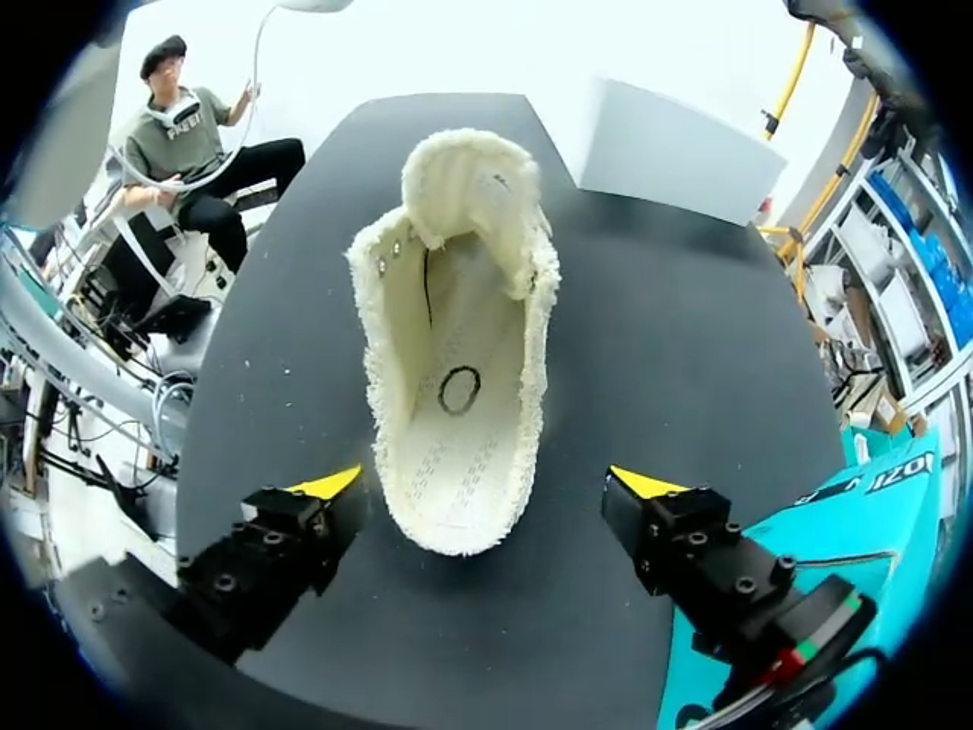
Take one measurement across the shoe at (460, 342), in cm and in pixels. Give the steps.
Physical size ≈ 7.5 cm
Edge pixels: (364, 356), (546, 330)
Size in pixels = √((546 - 364)² + (356 - 330)²) = 184 px
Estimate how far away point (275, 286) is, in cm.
23.0
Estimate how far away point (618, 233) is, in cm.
28.2
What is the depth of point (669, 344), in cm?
22.7
